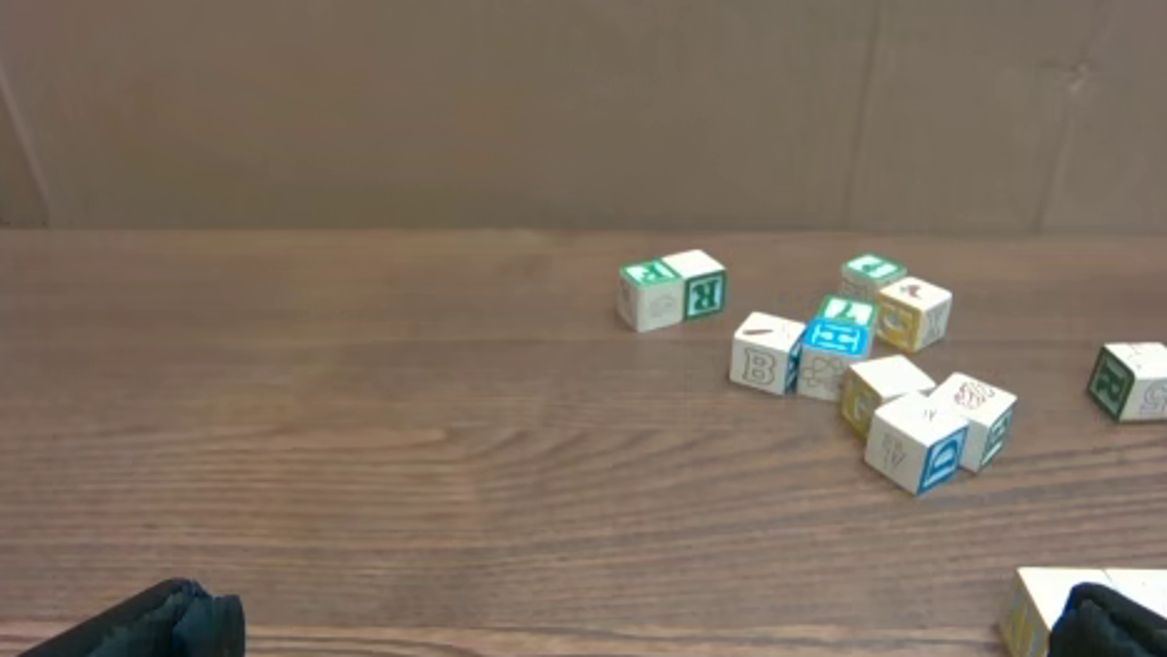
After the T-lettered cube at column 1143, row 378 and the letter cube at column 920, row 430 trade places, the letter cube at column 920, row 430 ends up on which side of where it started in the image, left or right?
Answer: right
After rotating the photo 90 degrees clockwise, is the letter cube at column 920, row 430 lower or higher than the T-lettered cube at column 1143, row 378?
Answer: higher
